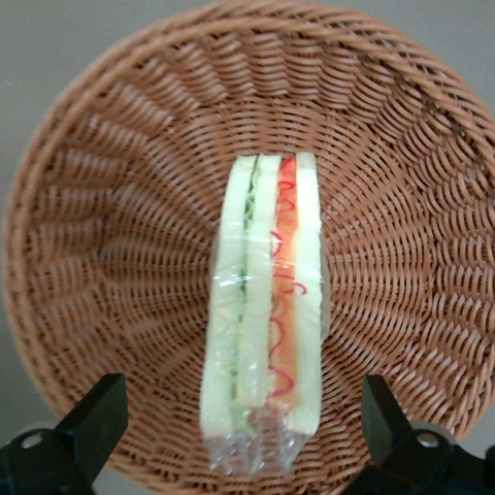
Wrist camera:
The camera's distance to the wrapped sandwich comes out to 16cm.
